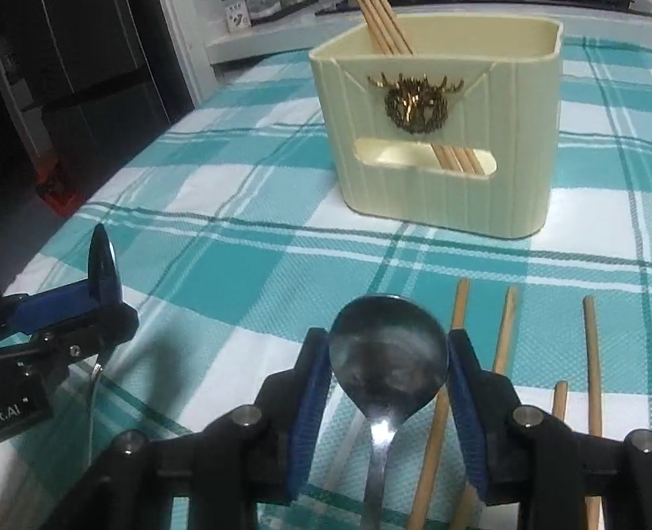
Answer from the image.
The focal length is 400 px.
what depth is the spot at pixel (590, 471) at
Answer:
6.3 cm
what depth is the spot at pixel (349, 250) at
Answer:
27.7 cm
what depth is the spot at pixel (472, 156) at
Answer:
22.7 cm
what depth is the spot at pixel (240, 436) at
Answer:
8.0 cm
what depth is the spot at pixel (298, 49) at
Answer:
71.6 cm
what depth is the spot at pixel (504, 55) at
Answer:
26.3 cm
